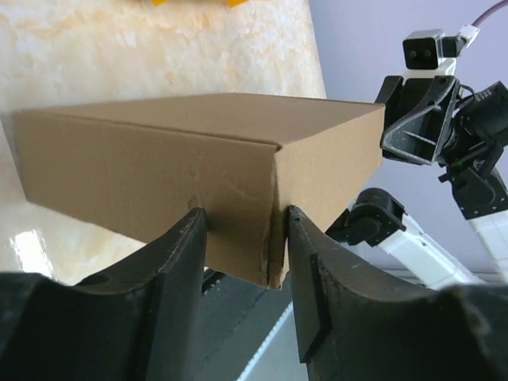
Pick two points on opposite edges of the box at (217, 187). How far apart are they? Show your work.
True size: about 22.6 cm
Edges: (20, 173), (353, 197)
Apparent size = sqrt((353 - 20)^2 + (197 - 173)^2) = 334 px
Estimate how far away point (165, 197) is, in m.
0.158
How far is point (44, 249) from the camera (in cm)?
23.5
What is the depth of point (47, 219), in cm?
23.9
